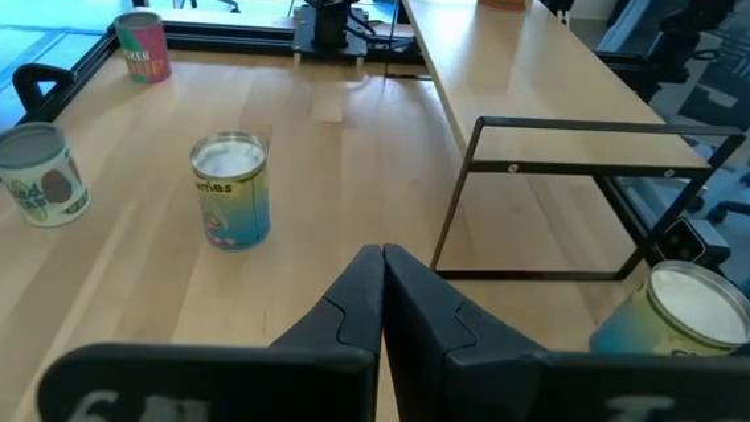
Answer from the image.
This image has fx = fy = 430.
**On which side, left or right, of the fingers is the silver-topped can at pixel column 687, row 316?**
Right

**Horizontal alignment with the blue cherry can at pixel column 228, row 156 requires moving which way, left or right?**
Left

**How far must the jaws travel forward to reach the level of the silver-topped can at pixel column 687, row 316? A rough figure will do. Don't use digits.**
One hundred forty-nine millimetres

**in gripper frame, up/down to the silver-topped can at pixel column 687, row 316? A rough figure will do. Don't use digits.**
Down: one hundred twenty-eight millimetres

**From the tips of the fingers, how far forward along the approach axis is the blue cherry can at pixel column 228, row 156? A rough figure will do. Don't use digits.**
Two hundred seventy-five millimetres

